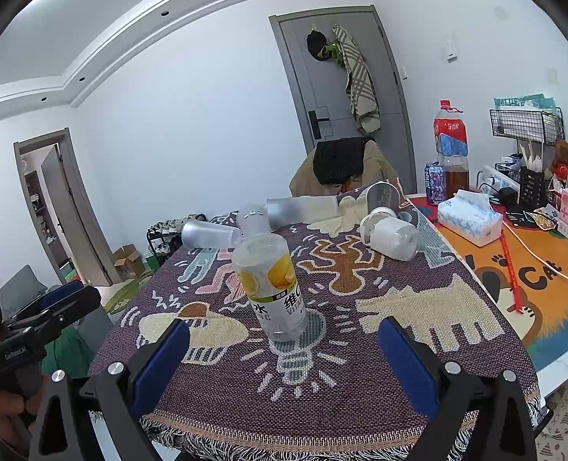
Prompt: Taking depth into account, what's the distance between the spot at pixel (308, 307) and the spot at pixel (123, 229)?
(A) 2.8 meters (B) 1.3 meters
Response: A

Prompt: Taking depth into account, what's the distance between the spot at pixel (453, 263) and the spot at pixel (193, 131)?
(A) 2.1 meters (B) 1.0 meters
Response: A

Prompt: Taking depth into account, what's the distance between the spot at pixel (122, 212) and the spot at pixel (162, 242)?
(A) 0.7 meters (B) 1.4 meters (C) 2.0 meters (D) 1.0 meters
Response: A

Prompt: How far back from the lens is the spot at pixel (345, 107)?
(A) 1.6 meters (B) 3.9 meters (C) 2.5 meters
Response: A

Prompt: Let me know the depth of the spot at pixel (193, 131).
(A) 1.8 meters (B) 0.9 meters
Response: A

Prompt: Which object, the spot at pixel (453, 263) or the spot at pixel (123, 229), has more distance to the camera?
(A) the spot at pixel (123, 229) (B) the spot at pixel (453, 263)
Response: A

